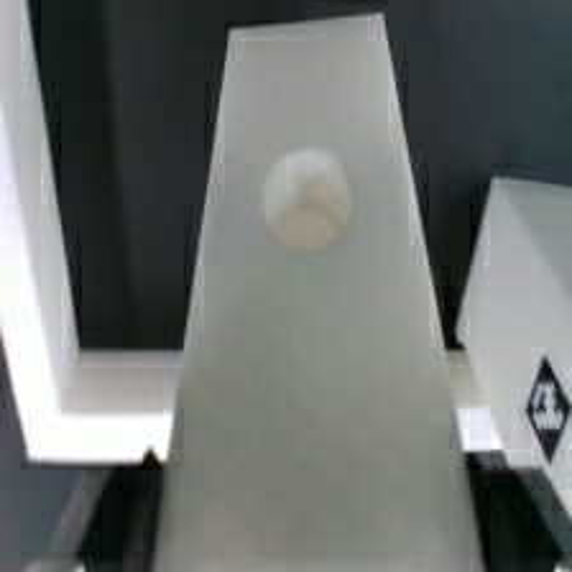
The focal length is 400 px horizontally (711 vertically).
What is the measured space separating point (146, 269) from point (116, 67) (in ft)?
0.206

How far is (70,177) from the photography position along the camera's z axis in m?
0.204

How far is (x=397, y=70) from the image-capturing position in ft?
0.649

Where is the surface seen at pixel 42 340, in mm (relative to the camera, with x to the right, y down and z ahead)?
(-120, 16, 196)

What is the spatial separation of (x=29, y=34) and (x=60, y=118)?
0.025 metres

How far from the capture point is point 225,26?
18.7 centimetres

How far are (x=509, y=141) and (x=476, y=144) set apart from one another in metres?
0.018

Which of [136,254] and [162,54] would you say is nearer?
[162,54]

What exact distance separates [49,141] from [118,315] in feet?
0.206

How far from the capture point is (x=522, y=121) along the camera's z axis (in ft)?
0.689

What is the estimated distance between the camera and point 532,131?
21.2cm

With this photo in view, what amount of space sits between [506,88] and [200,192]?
0.159 metres

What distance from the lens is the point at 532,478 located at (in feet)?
0.237

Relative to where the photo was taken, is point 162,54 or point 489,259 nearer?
point 162,54

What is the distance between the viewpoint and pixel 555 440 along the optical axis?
173mm

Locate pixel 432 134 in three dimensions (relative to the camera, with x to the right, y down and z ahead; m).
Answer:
(0.074, -0.043, 0.209)

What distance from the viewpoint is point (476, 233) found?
23.0 centimetres

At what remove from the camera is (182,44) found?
0.188m

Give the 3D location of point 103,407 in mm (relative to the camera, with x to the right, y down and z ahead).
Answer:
(-100, 38, 218)

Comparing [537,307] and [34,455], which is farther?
[34,455]

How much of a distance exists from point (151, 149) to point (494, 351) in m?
0.189
